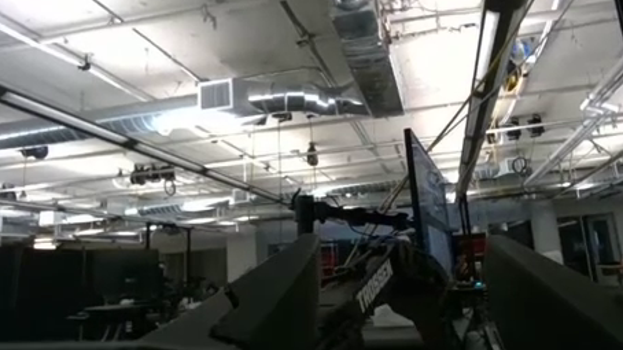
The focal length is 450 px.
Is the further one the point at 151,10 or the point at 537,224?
the point at 537,224

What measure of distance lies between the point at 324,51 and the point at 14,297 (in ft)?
11.478

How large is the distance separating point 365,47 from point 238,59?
3.866ft

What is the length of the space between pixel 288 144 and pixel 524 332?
4.958 metres

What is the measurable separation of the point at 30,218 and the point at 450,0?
16.215ft

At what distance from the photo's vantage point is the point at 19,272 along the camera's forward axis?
14.250ft

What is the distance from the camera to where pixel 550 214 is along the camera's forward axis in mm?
4470

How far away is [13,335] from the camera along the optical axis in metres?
4.103

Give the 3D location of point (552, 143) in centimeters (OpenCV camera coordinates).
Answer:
(266.7, -35.1, 463.7)

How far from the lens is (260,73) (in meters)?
3.666

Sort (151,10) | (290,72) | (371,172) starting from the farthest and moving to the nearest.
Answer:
(371,172), (290,72), (151,10)

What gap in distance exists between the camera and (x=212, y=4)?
9.578ft

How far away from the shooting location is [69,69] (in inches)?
140.08

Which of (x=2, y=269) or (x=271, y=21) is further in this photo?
(x=2, y=269)

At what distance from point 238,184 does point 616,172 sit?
4.132 meters

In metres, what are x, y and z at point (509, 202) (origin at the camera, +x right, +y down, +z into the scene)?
(2.177, 0.302, 4.654)

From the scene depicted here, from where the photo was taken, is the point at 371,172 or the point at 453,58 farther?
the point at 371,172

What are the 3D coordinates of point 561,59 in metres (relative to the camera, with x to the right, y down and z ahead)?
(2.049, -0.946, 3.412)

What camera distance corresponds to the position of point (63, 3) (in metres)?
2.900

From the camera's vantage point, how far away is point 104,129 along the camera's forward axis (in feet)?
12.366

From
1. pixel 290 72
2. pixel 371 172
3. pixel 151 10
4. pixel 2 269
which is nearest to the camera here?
pixel 151 10

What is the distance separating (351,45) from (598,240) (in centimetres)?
342.5

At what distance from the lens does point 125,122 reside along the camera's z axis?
12.173 feet
